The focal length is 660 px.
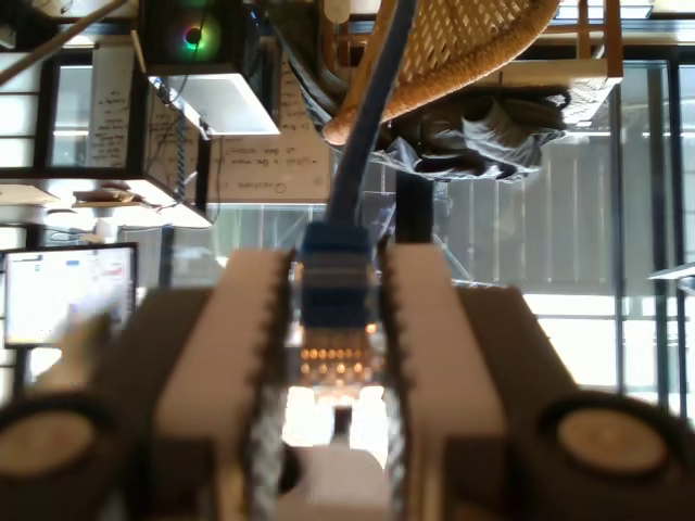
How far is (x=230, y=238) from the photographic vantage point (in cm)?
285.2

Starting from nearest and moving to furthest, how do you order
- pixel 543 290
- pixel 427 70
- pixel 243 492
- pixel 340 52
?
1. pixel 243 492
2. pixel 427 70
3. pixel 340 52
4. pixel 543 290

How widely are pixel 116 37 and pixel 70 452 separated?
2.717 meters

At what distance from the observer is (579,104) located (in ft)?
6.820

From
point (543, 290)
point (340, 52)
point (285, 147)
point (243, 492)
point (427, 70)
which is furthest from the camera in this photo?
point (543, 290)

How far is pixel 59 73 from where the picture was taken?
256.8cm

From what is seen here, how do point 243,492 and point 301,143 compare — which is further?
point 301,143

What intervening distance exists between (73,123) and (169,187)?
94.1 cm

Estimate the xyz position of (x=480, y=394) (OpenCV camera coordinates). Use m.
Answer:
(0.015, 0.014, 0.074)

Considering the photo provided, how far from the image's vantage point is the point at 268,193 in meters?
2.410

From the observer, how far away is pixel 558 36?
2.349m

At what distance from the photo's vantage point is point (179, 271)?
2.704m

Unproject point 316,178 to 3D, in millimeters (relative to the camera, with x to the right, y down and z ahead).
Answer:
(-104, -317, 2429)

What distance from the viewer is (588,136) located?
9.653ft

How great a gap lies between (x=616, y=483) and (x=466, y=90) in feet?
6.497

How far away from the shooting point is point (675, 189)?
2.736m

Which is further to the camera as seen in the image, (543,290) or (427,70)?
(543,290)

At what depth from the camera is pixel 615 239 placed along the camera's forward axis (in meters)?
2.831

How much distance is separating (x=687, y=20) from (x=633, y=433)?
9.191 feet

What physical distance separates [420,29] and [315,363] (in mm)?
1156

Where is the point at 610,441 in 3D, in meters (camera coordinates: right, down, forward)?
(0.026, 0.017, 0.065)

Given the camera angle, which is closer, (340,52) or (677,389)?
(340,52)

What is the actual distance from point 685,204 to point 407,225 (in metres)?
1.190
